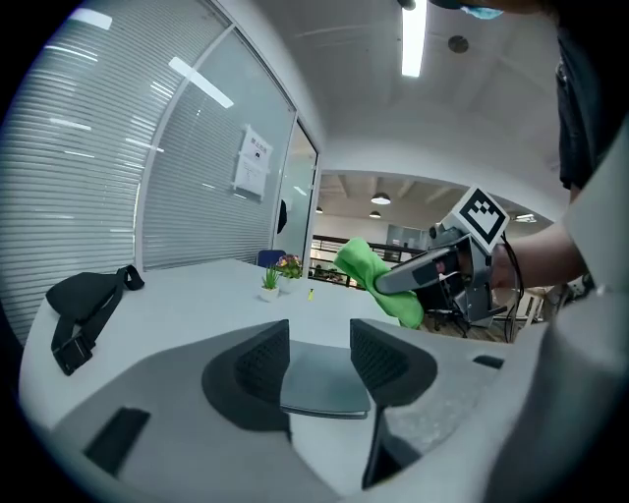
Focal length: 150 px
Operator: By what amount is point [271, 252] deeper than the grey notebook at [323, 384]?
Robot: 981 millimeters
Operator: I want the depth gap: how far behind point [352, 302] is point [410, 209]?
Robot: 3069 millimeters
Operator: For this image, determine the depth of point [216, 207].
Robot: 797 millimeters
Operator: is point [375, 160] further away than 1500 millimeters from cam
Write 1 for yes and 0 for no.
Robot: 1
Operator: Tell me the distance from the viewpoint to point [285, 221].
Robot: 1688 millimeters
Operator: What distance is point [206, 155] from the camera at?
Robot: 642 millimeters
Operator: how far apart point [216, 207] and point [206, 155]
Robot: 315 millimeters
